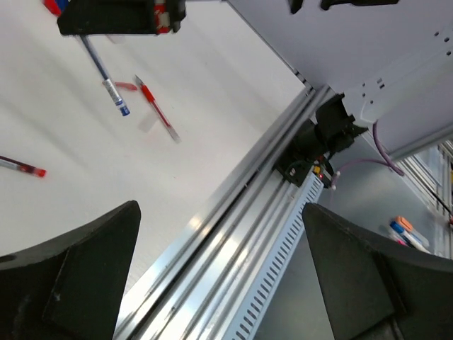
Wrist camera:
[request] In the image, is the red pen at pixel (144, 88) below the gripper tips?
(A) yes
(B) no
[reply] (B) no
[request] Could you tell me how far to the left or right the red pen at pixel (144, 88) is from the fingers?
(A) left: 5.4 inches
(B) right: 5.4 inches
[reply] (A) left: 5.4 inches
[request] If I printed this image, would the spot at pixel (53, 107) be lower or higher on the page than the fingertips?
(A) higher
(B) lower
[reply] (A) higher
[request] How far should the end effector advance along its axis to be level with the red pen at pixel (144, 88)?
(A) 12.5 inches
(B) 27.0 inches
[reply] (A) 12.5 inches
